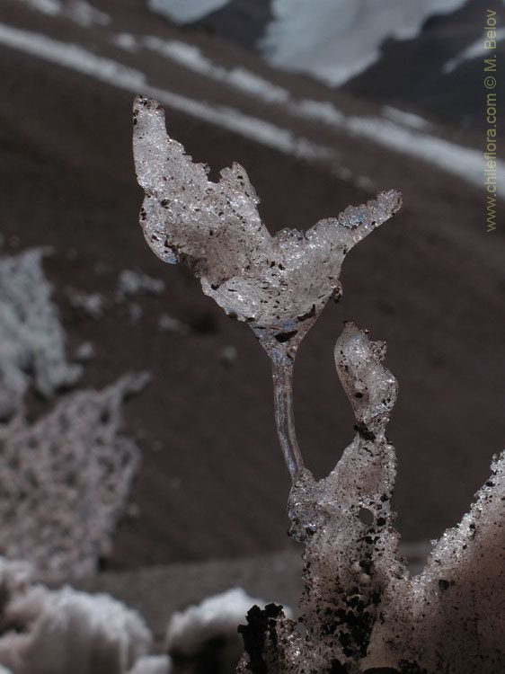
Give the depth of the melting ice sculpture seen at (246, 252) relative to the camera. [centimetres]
48 centimetres
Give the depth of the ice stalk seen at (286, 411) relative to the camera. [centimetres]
50 centimetres
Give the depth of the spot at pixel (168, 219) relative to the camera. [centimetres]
48 centimetres
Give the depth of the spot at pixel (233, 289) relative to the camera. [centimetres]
48 centimetres
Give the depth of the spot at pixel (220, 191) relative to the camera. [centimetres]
48 centimetres
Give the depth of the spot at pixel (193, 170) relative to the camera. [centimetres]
49 centimetres
